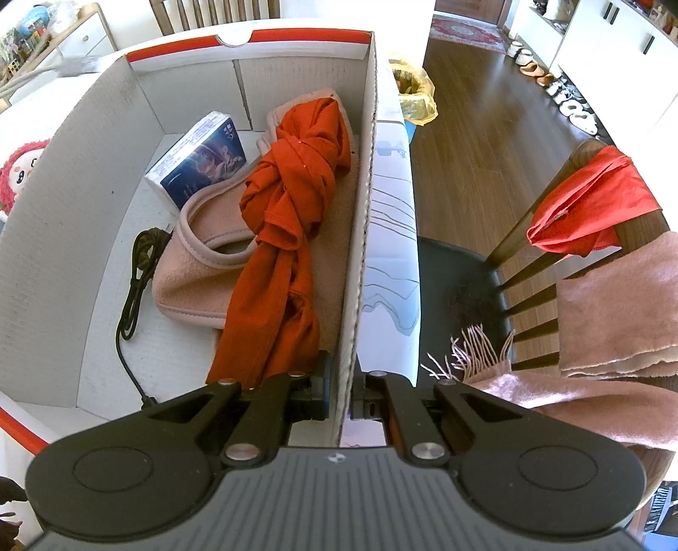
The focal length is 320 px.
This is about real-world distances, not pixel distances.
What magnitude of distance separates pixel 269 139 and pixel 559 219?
1.183 ft

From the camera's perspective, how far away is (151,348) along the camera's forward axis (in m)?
0.19

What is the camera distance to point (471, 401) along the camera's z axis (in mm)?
73

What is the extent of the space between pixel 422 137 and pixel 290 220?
1.30 meters

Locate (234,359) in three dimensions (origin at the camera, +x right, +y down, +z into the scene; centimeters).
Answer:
(-4.4, 3.3, 12.7)

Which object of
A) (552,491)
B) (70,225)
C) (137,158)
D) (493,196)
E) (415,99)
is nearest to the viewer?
(552,491)

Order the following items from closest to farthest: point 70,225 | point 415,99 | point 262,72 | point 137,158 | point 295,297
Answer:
point 295,297 → point 70,225 → point 262,72 → point 137,158 → point 415,99

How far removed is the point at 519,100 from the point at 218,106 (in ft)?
6.26

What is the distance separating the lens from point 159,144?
0.823ft

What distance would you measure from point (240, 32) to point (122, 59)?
105 mm

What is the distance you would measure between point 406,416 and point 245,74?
242 millimetres

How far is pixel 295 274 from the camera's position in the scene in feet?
0.47

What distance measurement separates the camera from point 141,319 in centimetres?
19.3

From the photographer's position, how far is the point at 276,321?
13.2 cm

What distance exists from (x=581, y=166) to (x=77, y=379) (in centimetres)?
56.1

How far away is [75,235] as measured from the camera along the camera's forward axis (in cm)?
16.9

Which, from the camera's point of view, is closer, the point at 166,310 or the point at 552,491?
the point at 552,491

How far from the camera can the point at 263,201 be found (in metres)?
0.15

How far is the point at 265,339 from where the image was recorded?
13.0 cm

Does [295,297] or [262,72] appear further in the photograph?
[262,72]

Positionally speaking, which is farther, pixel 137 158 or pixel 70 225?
pixel 137 158

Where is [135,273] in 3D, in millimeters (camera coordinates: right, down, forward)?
(-143, -7, 192)

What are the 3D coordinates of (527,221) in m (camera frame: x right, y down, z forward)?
(0.299, -0.096, 0.423)
